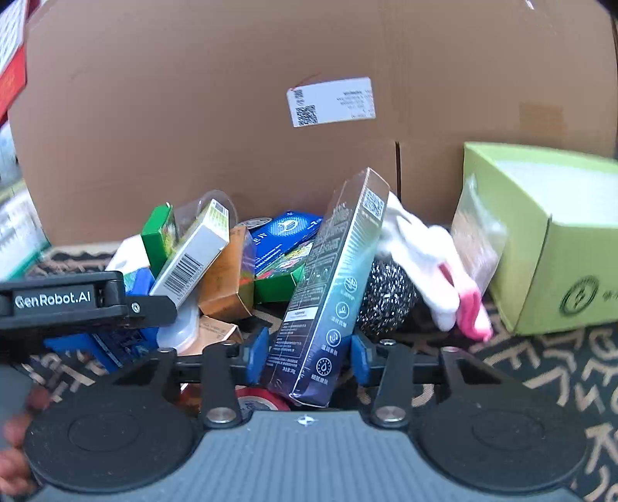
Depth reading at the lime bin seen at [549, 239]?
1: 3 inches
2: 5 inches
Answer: 2
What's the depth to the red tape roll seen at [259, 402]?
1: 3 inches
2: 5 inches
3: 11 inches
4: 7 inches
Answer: 2
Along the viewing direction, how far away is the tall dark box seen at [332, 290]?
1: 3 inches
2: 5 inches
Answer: 2
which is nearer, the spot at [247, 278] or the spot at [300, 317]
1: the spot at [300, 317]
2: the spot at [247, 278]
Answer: 1
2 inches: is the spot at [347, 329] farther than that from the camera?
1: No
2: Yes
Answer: 2
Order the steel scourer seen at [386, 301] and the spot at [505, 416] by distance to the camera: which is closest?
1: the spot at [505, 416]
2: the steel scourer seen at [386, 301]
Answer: 1
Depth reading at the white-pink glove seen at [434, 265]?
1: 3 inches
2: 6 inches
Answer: 2
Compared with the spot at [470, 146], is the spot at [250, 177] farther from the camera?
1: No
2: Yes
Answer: 2
